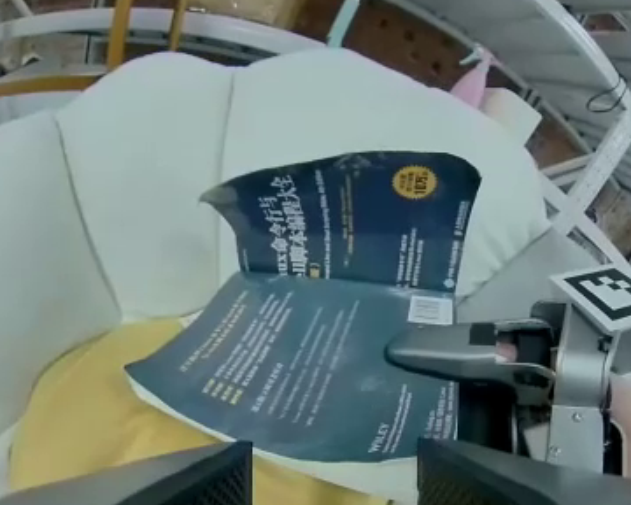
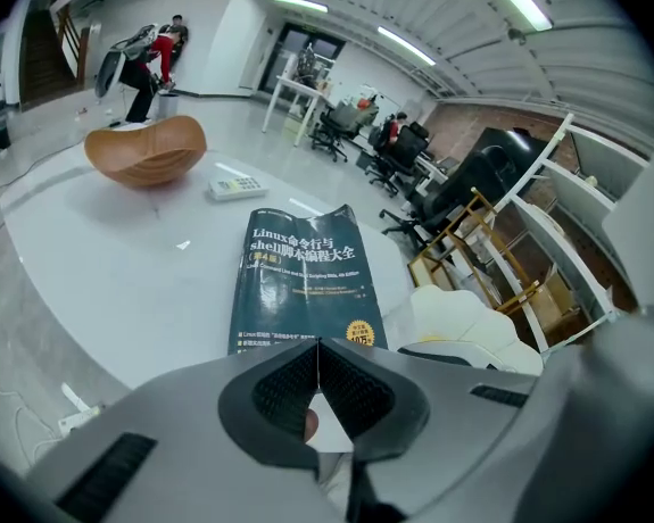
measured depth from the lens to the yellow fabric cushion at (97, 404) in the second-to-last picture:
18.1 cm.
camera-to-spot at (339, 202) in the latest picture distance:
150.9 cm.
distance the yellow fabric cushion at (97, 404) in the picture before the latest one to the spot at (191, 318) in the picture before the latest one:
15.2 cm.
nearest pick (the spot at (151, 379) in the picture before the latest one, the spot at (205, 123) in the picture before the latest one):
The spot at (151, 379) in the picture before the latest one.
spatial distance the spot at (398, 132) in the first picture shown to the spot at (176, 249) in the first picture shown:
29.2 cm.
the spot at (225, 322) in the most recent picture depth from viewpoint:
17.8 cm.
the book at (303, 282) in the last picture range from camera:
21.4 cm.
